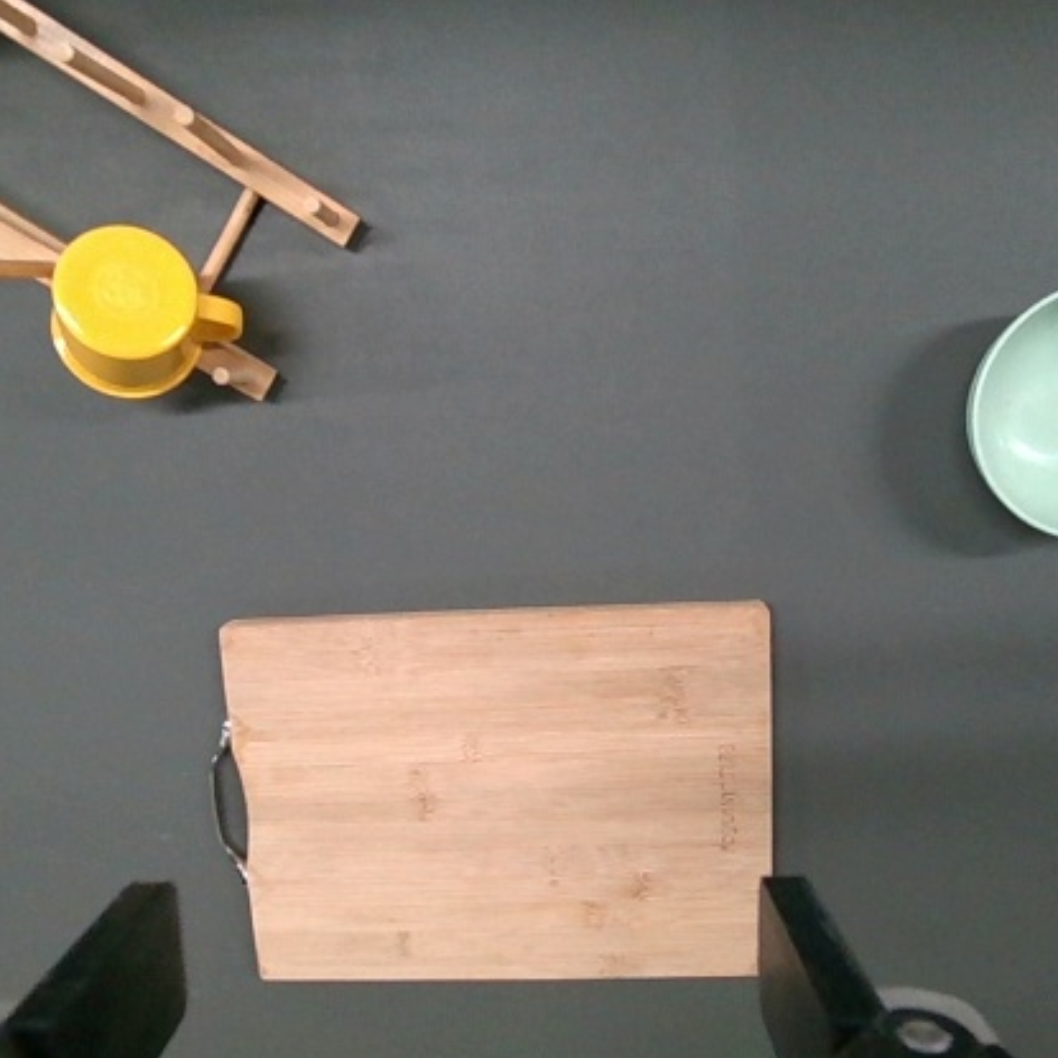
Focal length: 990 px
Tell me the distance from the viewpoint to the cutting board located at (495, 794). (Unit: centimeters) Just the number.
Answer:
60.7
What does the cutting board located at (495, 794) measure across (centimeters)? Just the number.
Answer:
32.3
